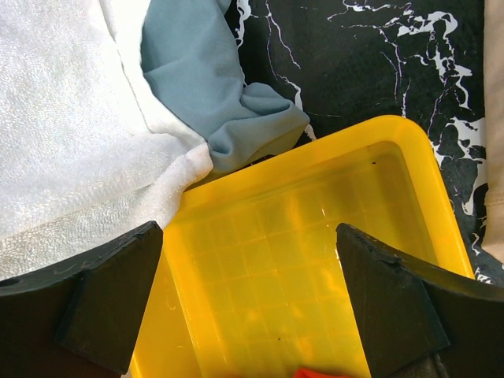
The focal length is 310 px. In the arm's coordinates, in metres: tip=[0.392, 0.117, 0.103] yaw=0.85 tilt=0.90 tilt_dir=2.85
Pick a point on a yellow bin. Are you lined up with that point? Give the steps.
Yellow bin: at (249, 301)
Spot straight below the gripper: (305, 210)
Error right in the image ≈ -0.048 m
Error up in the image ≈ -0.081 m
Image right, in the arm's axes = (cos(yaw), sin(yaw)) = (cos(0.85), sin(0.85)) = (0.660, 0.751)
Image up, in the arm's axes = (-sin(yaw), cos(yaw)) = (-0.751, 0.660)
Move = error right * image right + error up * image up = -0.048 * (0.660, 0.751) + (-0.081) * (-0.751, 0.660) = (0.029, -0.090) m
Target = tip + move = (0.392, 0.117) + (0.029, -0.090) = (0.421, 0.027) m
Length of the move = sqrt(0.029^2 + (-0.090)^2) = 0.095 m
Lined up (within 0.02 m)? 0.095 >= 0.02, so no
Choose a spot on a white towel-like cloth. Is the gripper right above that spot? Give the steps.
White towel-like cloth: at (98, 161)
Spot straight below the gripper: (305, 210)
Error right in the image ≈ -0.110 m
Error up in the image ≈ 0.034 m
Image right, in the arm's axes = (cos(yaw), sin(yaw)) = (cos(0.85), sin(0.85)) = (0.660, 0.751)
Image up, in the arm's axes = (-sin(yaw), cos(yaw)) = (-0.751, 0.660)
Move = error right * image right + error up * image up = -0.110 * (0.660, 0.751) + 0.034 * (-0.751, 0.660) = (-0.098, -0.060) m
Target = tip + move = (0.392, 0.117) + (-0.098, -0.060) = (0.294, 0.057) m
Length of the move = sqrt((-0.098)^2 + (-0.060)^2) = 0.115 m
Lined up (within 0.02 m)? 0.115 >= 0.02, so no
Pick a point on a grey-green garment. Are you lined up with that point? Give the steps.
Grey-green garment: at (247, 124)
Spot straight below the gripper: (305, 210)
Error right in the image ≈ -0.025 m
Error up in the image ≈ 0.058 m
Image right, in the arm's axes = (cos(yaw), sin(yaw)) = (cos(0.85), sin(0.85)) = (0.660, 0.751)
Image up, in the arm's axes = (-sin(yaw), cos(yaw)) = (-0.751, 0.660)
Move = error right * image right + error up * image up = -0.025 * (0.660, 0.751) + 0.058 * (-0.751, 0.660) = (-0.060, 0.020) m
Target = tip + move = (0.392, 0.117) + (-0.060, 0.020) = (0.332, 0.137) m
Length of the move = sqrt((-0.060)^2 + 0.020^2) = 0.063 m
Lined up (within 0.02 m)? 0.063 >= 0.02, so no
